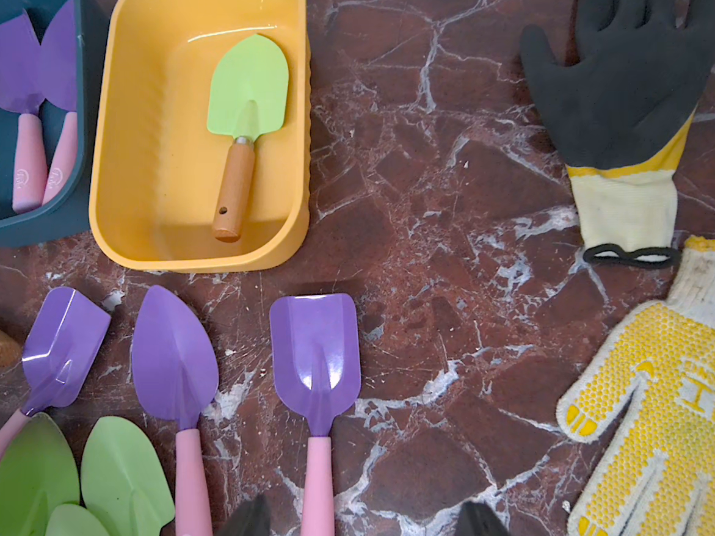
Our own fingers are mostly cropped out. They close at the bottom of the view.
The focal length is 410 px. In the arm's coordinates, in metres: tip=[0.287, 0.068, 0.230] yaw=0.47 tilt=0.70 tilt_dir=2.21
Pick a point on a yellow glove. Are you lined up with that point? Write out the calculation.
Yellow glove: at (697, 466)
Where the gripper would land if lowered vertically: (405, 425)
Gap right in the image ≈ 0.197 m
Gap up in the image ≈ -0.021 m
Image right, in the arm's axes = (cos(yaw), sin(yaw)) = (cos(0.47), sin(0.47)) = (0.892, 0.453)
Image up, in the arm's axes = (-sin(yaw), cos(yaw)) = (-0.453, 0.892)
Move = gap right · image right + gap up · image up = 0.197 · (0.892, 0.453) + (-0.021) · (-0.453, 0.892) = (0.185, 0.071) m
Target = tip + move = (0.287, 0.068) + (0.185, 0.071) = (0.472, 0.139) m
Length of the move = √(0.185² + 0.071²) = 0.198 m
Lined up (within 0.02 m)? 0.198 ≥ 0.02, so no
